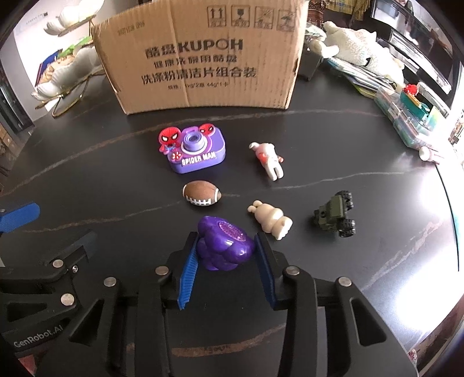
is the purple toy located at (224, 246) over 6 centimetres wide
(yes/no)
No

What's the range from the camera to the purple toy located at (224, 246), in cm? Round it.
9 centimetres

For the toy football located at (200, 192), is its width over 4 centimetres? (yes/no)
No

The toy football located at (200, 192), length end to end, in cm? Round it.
3 centimetres

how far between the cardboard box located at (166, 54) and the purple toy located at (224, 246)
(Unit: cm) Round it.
19 centimetres

